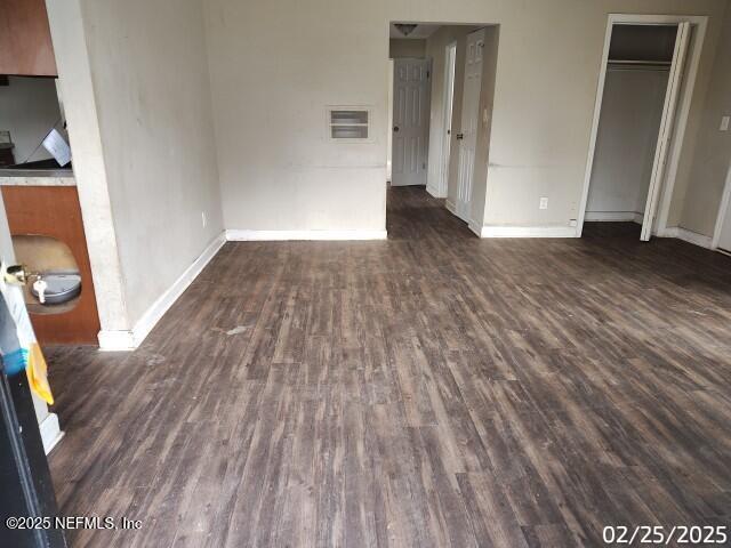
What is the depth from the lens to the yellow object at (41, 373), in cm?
118.4
